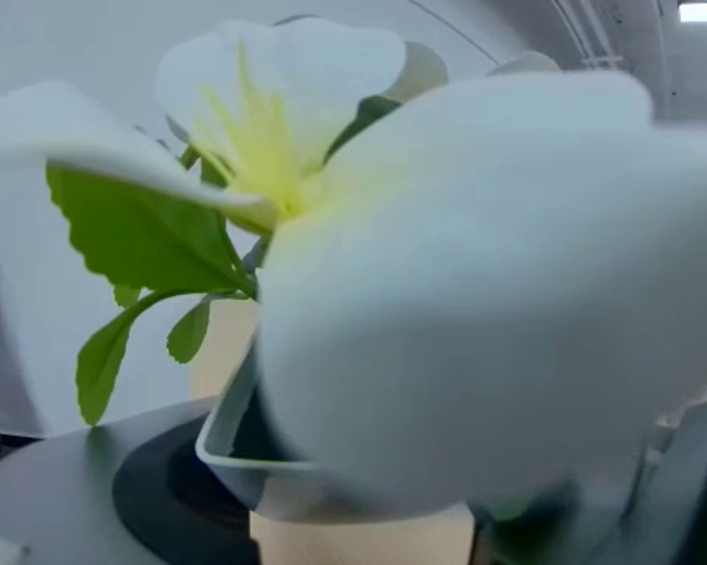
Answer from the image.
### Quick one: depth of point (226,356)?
42.9 centimeters

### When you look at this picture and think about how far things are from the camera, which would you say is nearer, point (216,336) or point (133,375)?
point (216,336)

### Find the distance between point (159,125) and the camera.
52.9 centimeters

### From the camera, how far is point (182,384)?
77.3 centimeters

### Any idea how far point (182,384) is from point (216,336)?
52.4 centimeters

